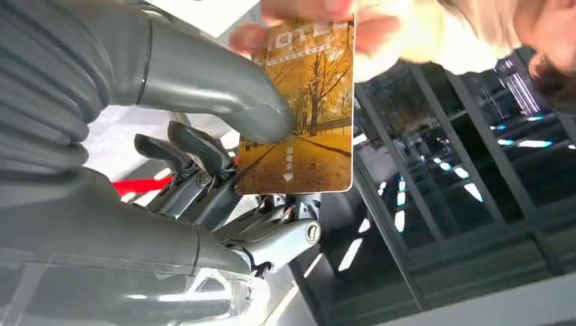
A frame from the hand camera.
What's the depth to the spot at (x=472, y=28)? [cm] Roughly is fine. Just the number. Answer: 62
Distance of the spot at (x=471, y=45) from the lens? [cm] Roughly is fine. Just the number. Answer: 64
